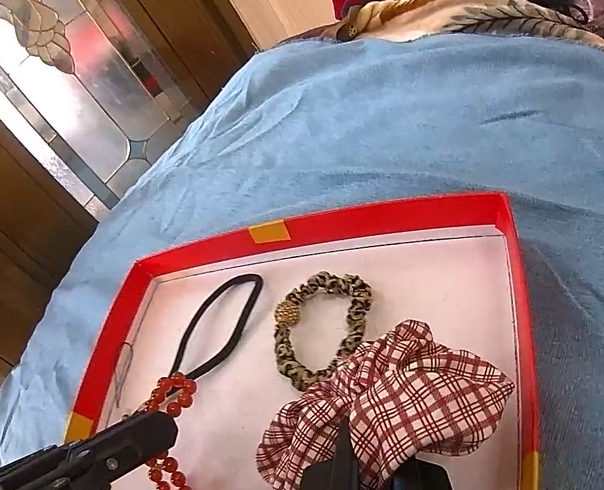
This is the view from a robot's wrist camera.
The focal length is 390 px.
**Question:** How far is the point at 367,417 located from the red plaid scrunchie at 406,393? Use a full sentence. (Use "none" if it's out of view.)
**Answer:** The distance separating the point at 367,417 and the red plaid scrunchie at 406,393 is roughly 0.5 inches.

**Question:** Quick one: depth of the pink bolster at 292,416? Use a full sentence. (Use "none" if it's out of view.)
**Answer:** none

**Question:** depth of the point at 469,156
Use a full sentence.
**Answer:** The range from the camera to the point at 469,156 is 9.5 inches.

